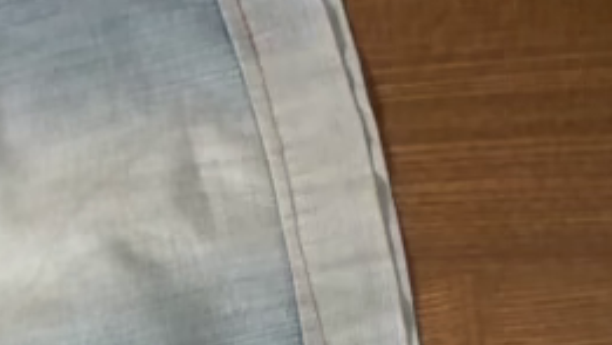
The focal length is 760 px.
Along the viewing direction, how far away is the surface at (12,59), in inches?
11
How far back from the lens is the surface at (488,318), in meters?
0.25
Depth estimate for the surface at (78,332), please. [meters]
0.26
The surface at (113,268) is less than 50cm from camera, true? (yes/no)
yes
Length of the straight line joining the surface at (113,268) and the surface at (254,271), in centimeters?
5
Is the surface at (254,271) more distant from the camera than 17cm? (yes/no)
yes
